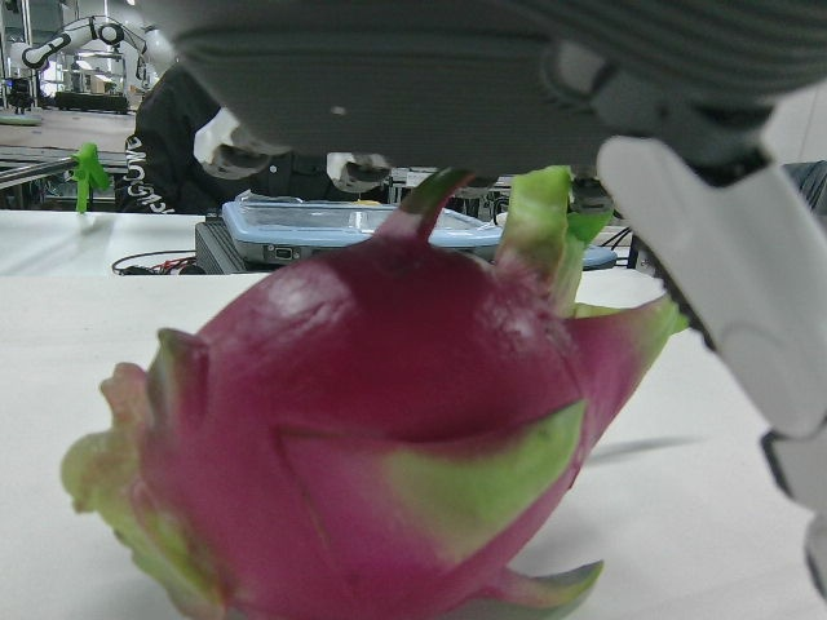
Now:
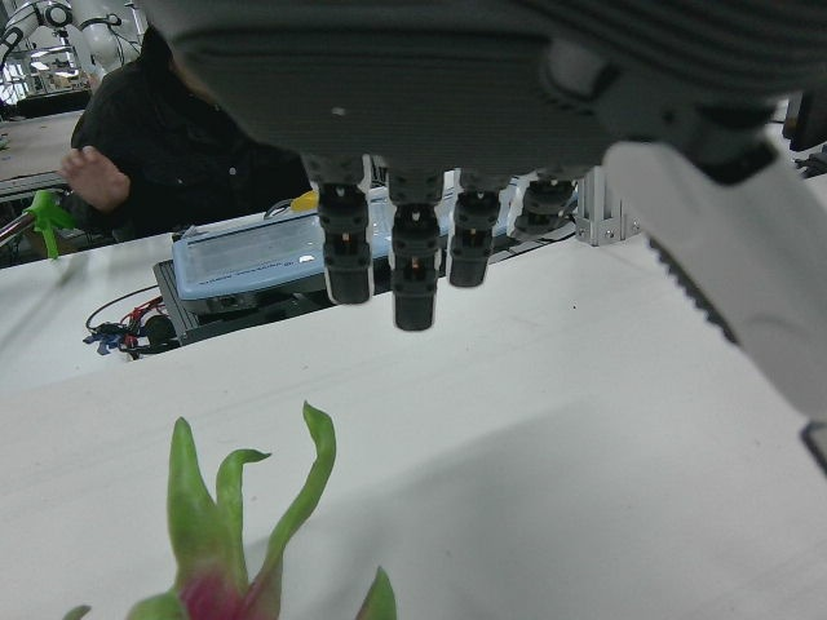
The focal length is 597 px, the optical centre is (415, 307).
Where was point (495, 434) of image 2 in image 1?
hidden
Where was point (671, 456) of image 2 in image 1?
hidden
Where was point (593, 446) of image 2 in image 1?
[690, 413]
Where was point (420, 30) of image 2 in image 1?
on the gripper
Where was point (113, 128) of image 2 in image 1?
[170, 106]
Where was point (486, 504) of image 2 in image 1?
hidden
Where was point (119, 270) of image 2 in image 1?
[150, 233]
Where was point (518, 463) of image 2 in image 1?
hidden
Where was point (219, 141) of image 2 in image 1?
hidden
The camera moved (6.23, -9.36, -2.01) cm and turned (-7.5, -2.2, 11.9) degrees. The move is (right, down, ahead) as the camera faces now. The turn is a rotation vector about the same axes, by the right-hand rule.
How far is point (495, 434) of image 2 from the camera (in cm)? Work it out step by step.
In image 1: hidden, so can't triangulate
Estimated depth ≈ 35.0 cm
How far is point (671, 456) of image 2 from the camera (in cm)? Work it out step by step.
In image 1: hidden, so can't triangulate
Estimated depth ≈ 31.7 cm
